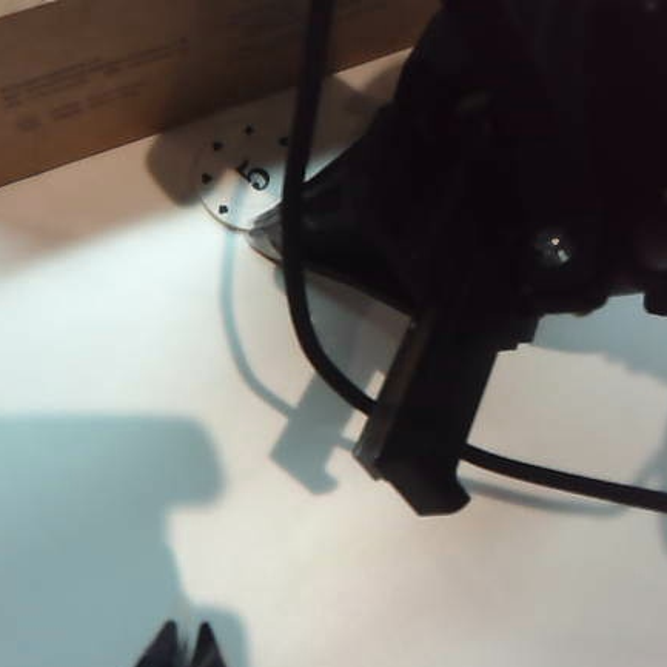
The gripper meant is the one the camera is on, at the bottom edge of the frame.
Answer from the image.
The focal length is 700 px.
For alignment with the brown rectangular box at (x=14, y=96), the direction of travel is left.
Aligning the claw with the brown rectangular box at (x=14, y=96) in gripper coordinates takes 6.1cm to the left and 5.0cm up.
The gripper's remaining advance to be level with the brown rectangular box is 15.1cm.
